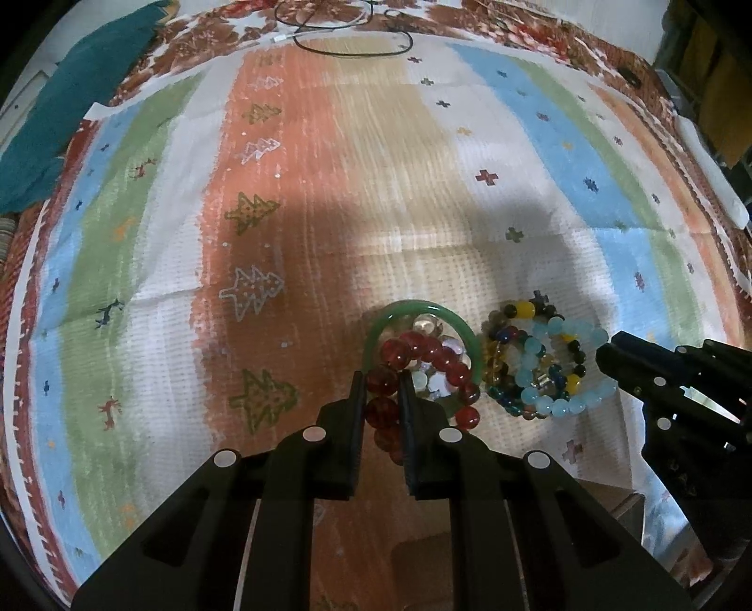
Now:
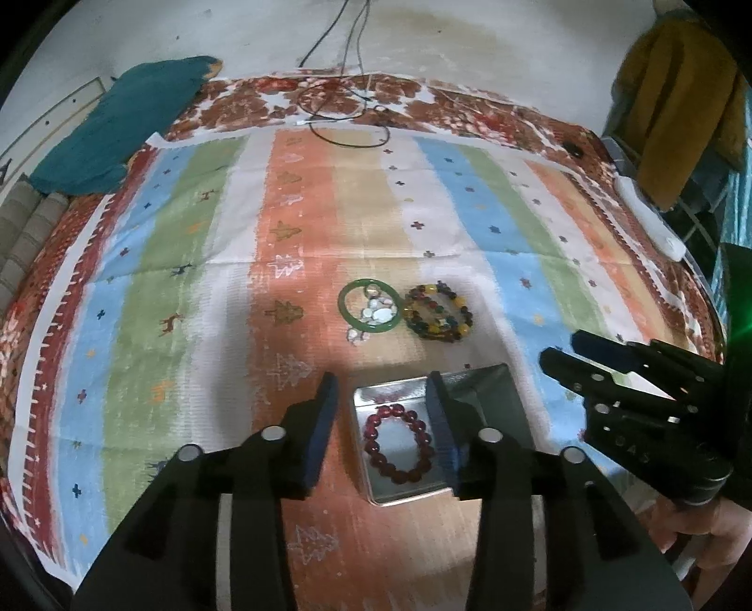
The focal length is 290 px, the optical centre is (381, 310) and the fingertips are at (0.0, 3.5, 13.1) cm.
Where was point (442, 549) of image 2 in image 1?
out of view
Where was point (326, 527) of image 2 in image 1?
out of view
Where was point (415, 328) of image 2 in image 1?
[502, 399]
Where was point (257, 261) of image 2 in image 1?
[204, 285]
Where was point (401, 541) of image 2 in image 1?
out of view
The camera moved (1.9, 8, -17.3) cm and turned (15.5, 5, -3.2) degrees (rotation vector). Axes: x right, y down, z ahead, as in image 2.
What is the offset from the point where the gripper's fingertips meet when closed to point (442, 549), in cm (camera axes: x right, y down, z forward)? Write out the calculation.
Same point in image 1: out of view, so can't triangulate
Depth ≈ 18.6 cm
Right of the camera ≈ 5.4 cm
Down from the camera ≈ 21.1 cm
Offset = (right, down, depth) − fingertips = (5.4, 21.1, 18.6) − (0.0, 3.5, 13.1) = (5.4, 17.6, 5.5) cm
Between the fingers? no
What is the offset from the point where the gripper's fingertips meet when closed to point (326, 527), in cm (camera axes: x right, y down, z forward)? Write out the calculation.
Same point in image 1: out of view, so can't triangulate
Depth ≈ 18.8 cm
Right of the camera ≈ -4.5 cm
Down from the camera ≈ 18.1 cm
Offset = (right, down, depth) − fingertips = (-4.5, 18.1, 18.8) − (0.0, 3.5, 13.1) = (-4.5, 14.6, 5.7) cm
Between the fingers? no
